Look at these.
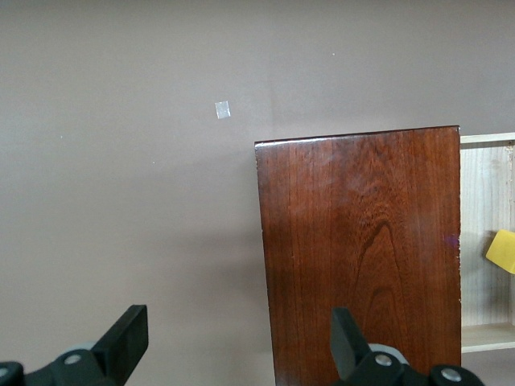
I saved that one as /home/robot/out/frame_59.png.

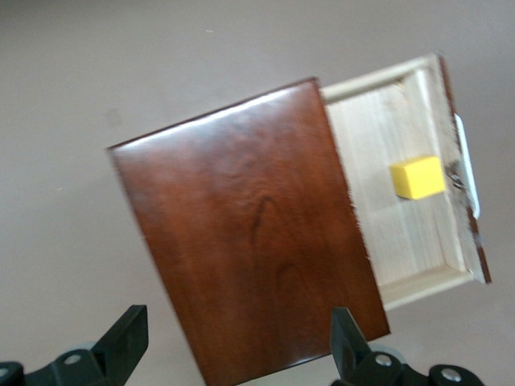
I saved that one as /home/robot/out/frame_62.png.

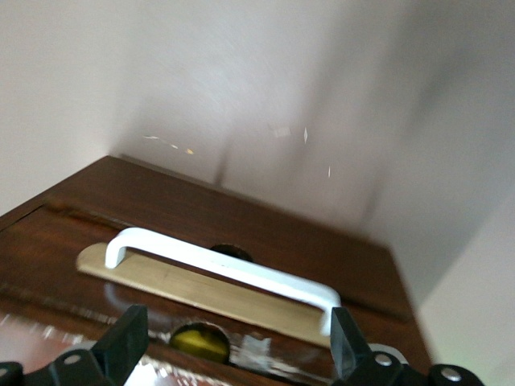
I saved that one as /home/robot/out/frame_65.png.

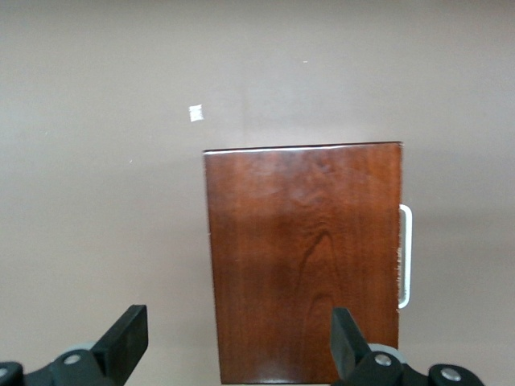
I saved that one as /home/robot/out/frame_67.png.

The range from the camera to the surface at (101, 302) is 67 cm.
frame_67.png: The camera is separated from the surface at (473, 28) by 56 cm.
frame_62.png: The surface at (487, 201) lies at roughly 60 cm from the camera.
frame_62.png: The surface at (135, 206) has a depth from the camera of 37 cm.
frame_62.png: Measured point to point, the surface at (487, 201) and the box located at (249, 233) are 51 cm apart.
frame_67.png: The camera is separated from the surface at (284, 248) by 42 cm.
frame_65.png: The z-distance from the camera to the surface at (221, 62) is 29 cm.
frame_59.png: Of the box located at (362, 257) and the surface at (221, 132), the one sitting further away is the surface at (221, 132).
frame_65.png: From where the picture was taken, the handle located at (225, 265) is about 20 cm away.
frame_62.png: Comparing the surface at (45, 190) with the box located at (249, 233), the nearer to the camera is the box located at (249, 233).
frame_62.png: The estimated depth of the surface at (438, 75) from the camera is 40 cm.
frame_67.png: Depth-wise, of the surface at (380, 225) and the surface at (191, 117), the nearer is the surface at (380, 225).
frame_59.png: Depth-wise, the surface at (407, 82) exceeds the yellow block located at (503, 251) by 11 cm.
